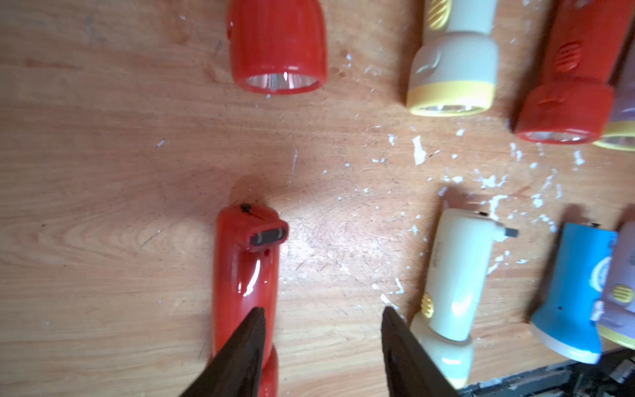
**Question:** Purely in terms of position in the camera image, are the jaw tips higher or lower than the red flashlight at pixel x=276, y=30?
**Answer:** The jaw tips are lower in the camera image.

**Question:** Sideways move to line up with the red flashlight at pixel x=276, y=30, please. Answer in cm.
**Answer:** 1.9 centimetres to the left, more or less.

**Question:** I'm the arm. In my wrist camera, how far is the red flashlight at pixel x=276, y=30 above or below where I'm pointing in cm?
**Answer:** I'd say 10.2 centimetres up.

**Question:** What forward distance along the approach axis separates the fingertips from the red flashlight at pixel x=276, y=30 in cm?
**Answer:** The red flashlight at pixel x=276, y=30: 4.9 centimetres.

